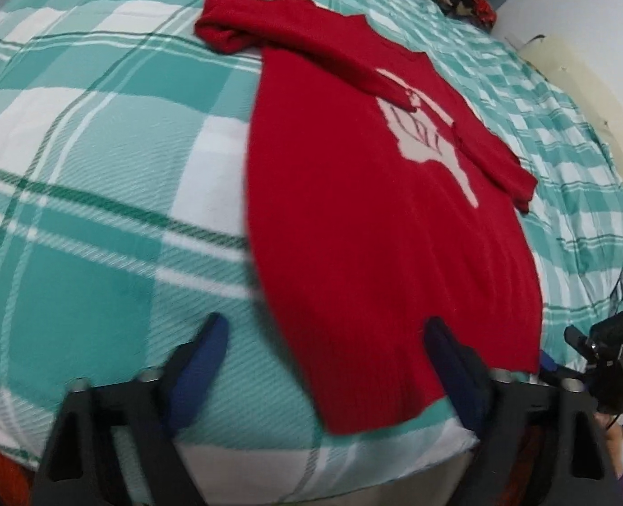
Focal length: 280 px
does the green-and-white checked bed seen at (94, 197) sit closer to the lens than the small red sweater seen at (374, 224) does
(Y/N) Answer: Y.
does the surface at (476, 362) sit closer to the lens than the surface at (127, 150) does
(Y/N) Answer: Y.
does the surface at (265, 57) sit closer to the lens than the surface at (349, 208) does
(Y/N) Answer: N.
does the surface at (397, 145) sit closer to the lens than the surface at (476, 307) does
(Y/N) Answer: N.
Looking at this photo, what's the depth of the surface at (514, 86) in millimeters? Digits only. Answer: 714
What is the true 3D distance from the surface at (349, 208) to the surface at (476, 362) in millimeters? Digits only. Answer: 104
